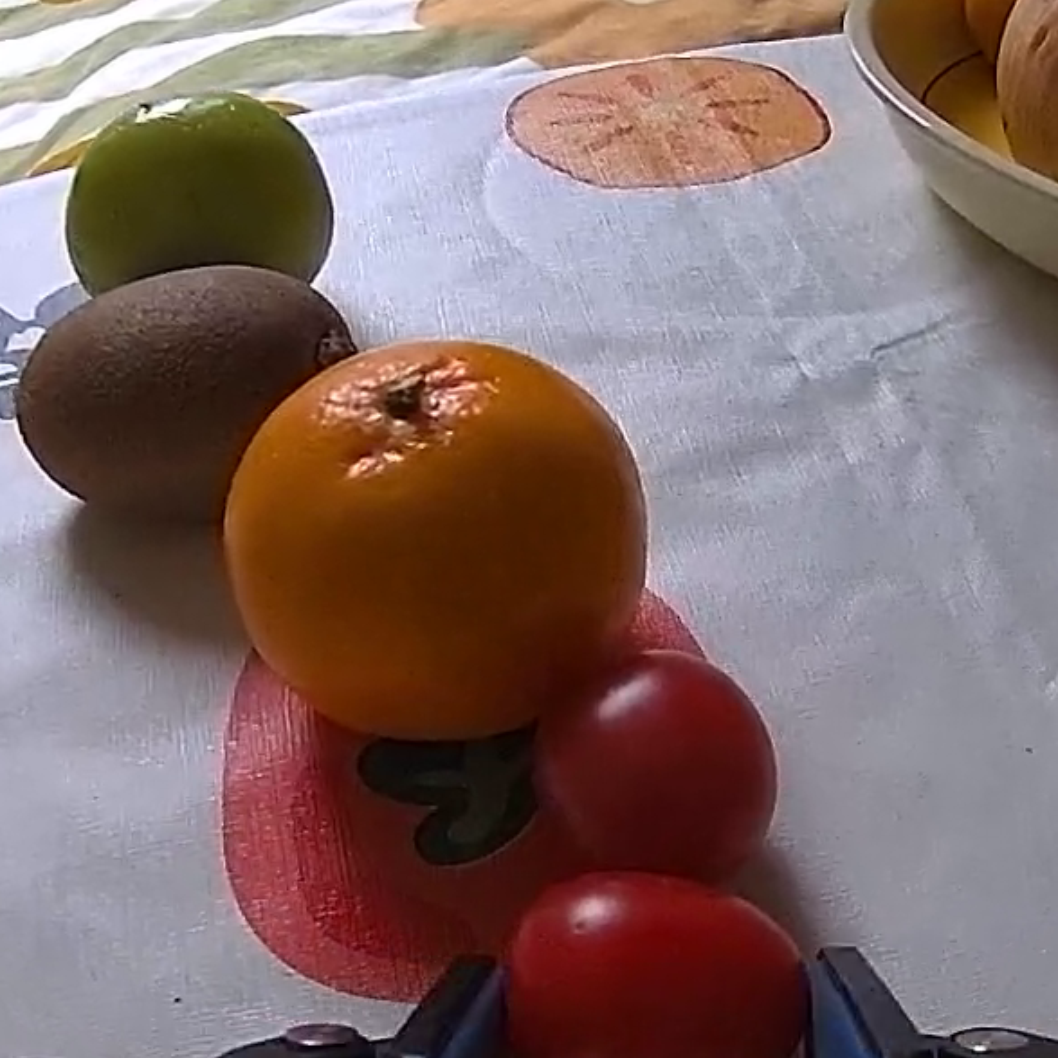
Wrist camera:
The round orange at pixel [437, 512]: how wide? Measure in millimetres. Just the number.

58

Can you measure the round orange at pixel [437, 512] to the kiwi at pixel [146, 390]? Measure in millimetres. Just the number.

78

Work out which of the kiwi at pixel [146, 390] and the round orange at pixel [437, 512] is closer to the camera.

round orange

